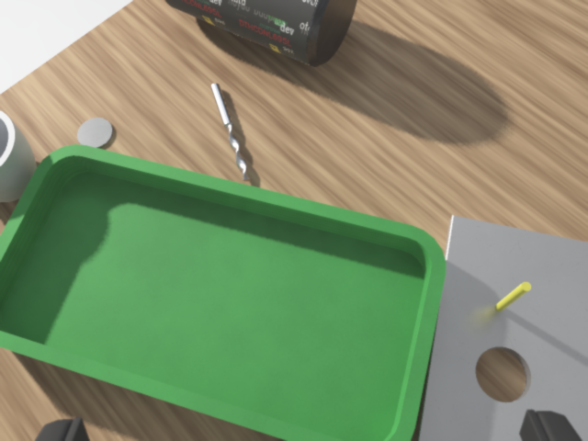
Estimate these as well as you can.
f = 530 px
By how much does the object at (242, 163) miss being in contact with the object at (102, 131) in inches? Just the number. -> 2.8
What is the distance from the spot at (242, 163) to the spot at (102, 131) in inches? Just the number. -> 3.9
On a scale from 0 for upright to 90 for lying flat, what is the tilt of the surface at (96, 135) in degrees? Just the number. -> 90
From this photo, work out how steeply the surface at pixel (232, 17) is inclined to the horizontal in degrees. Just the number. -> 83
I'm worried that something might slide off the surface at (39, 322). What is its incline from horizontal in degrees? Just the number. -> 0
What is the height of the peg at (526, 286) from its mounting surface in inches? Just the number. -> 1.7
